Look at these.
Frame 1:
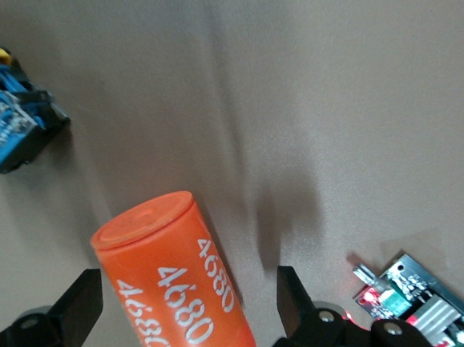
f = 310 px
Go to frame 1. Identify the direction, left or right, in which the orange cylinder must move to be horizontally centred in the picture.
right

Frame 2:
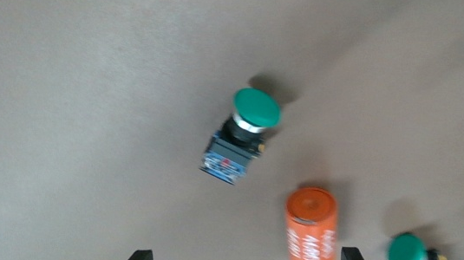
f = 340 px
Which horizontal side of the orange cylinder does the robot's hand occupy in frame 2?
left

